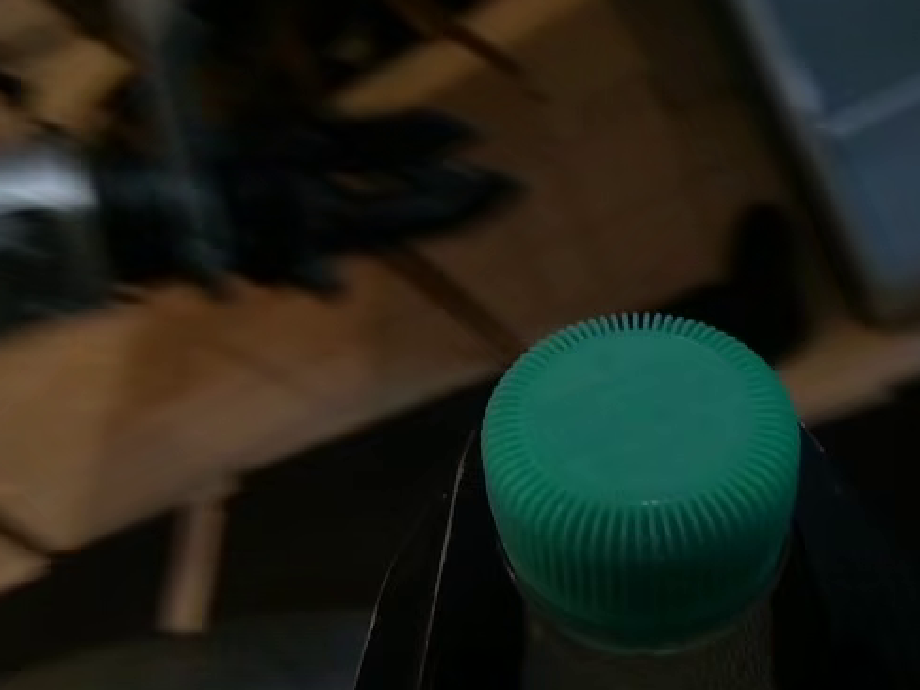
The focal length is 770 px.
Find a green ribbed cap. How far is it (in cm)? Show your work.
Pixel: (641, 434)
Opposite edges: (640, 315), (640, 645)
Apparent size = 645 - 315 = 330 px
Physical size ≈ 3.1 cm
Depth = focal length * physical size / apparent size = 770 * 3.1 / 330 = 7.2 cm
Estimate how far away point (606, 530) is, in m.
0.062
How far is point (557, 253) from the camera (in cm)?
96.1
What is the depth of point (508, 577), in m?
0.076
